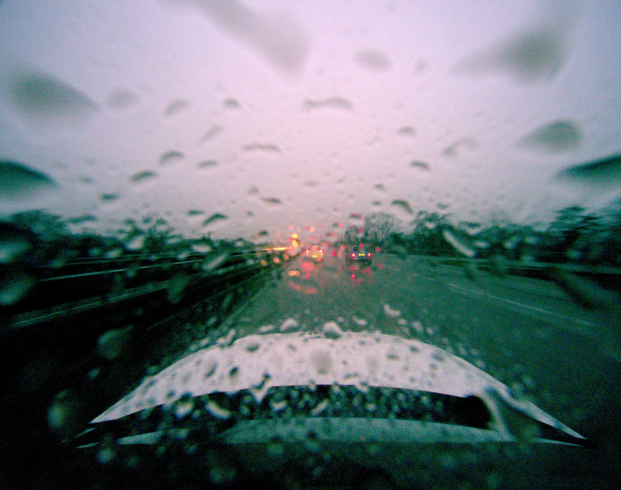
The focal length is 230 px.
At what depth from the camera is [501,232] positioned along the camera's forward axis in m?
26.4

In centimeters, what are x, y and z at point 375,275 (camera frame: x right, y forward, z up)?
(434, 1658, -228)

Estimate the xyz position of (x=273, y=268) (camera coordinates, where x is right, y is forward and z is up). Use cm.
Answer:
(-265, 1509, -160)

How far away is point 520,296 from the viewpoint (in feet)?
22.0

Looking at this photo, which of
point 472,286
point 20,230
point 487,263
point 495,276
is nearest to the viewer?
point 472,286

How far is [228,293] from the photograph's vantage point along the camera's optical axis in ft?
24.0

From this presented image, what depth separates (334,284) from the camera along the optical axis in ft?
28.9

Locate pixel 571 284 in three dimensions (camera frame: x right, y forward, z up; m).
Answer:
(9.14, 8.27, -1.44)

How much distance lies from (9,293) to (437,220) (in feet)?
132

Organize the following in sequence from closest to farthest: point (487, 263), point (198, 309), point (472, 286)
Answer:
point (198, 309) → point (472, 286) → point (487, 263)

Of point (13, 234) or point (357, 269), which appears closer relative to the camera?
point (357, 269)

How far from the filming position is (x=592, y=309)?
5282mm

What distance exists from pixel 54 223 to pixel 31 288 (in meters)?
53.5

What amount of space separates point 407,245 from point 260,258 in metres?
34.3

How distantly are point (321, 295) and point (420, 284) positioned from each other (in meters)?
4.16

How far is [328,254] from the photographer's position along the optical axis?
21111 millimetres

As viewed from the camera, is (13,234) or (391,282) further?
(13,234)

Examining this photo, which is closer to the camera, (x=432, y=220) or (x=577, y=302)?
(x=577, y=302)

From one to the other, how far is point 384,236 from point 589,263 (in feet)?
48.7

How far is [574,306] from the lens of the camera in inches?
215

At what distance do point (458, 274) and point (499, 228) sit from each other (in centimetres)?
2084

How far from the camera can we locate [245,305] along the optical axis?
20.3ft

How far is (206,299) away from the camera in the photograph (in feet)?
20.4
